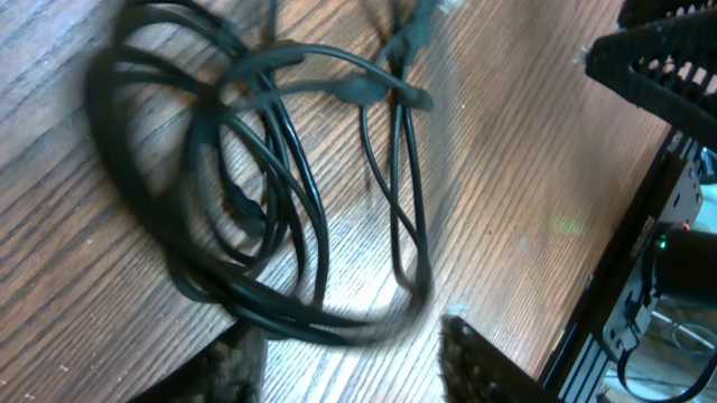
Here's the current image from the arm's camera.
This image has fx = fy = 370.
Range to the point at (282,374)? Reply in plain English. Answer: The depth at the point at (282,374) is 18.4 cm.
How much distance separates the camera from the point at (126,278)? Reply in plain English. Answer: The depth at the point at (126,278) is 14.3 cm.
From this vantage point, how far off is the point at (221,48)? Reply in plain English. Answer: From the viewpoint of this photo, the point at (221,48) is 15.1 cm away.
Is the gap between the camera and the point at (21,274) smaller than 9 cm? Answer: no
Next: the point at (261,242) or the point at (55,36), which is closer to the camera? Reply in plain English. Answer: Between the point at (55,36) and the point at (261,242), the nearer to the camera turns out to be the point at (55,36).
